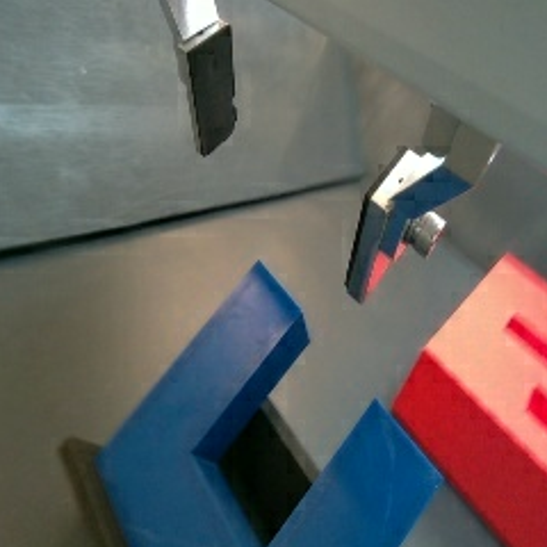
Q1. For this photo, is the spot at pixel 299,58 or the spot at pixel 23,527 closer to the camera?
A1. The spot at pixel 23,527

Q2. How far off is the spot at pixel 374,242 from whoever took this picture? Measure in mm.
A2. 113 mm

Q3. which of the spot at pixel 500,322 and the spot at pixel 288,352 does the camera see from farther away
A3. The spot at pixel 500,322

